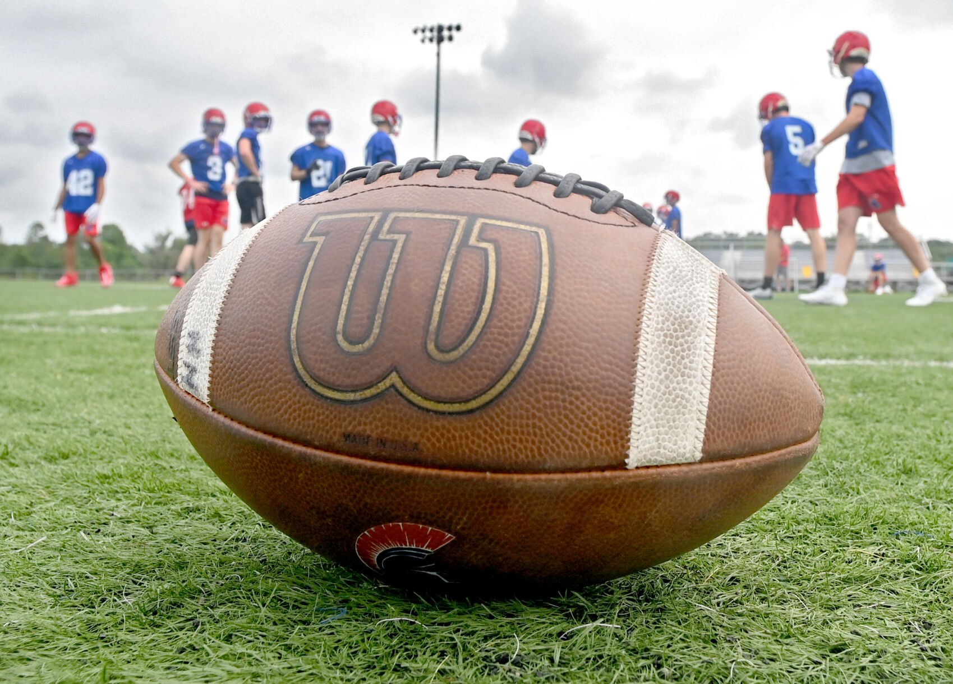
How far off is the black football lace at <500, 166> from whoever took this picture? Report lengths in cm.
51.7 cm

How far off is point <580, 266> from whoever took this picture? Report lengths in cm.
47.7 cm

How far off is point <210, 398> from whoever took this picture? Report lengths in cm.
50.6 cm

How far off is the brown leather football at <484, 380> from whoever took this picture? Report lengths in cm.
45.3 cm

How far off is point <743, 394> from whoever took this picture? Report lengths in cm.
47.8 cm

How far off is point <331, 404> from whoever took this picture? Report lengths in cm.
46.5 cm

